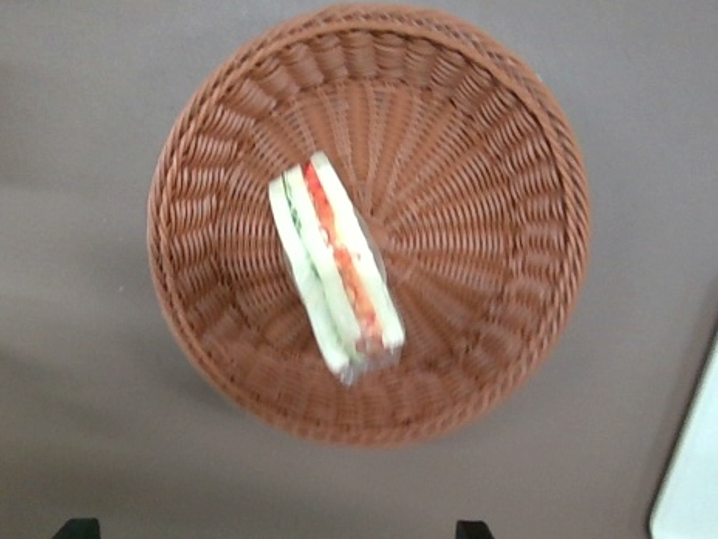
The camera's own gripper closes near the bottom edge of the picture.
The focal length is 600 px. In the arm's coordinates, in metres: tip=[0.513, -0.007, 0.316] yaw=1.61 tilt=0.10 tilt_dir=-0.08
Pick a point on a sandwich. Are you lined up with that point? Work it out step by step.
Sandwich: pixel (336, 267)
Going straight down, the gripper lands at: (314, 297)
Gap right in the picture ≈ 0.017 m
Gap up in the picture ≈ 0.038 m
Picture right, in the arm's axes = (cos(yaw), sin(yaw)) = (cos(1.61), sin(1.61)) = (-0.039, 0.999)
Picture up, in the arm's axes = (-sin(yaw), cos(yaw)) = (-0.999, -0.039)
Move = gap right * picture right + gap up * picture up = 0.017 * (-0.039, 0.999) + 0.038 * (-0.999, -0.039) = (-0.039, 0.016) m
New position = tip + move = (0.513, -0.007) + (-0.039, 0.016) = (0.474, 0.009) m
Distance to move = sqrt((-0.039)^2 + 0.016^2) = 0.042 m
Lined up (within 0.02 m)? 0.042 >= 0.02, so no
